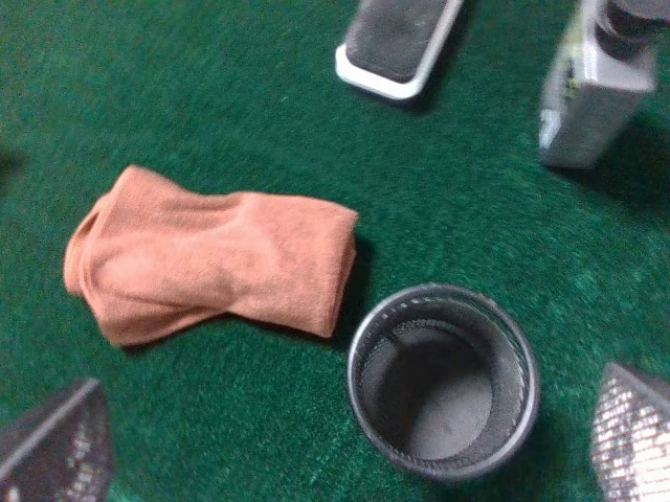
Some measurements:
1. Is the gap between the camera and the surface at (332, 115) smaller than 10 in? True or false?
False
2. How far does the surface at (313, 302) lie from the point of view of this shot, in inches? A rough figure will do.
The surface at (313, 302) sits about 15 in away.
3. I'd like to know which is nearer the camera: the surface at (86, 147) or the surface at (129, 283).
The surface at (129, 283), it seems.
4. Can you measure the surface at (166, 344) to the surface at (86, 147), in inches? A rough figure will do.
It's about 6 in.
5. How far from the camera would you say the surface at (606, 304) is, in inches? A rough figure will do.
It's about 16 in away.
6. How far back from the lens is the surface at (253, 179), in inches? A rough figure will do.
Depth: 17 in.
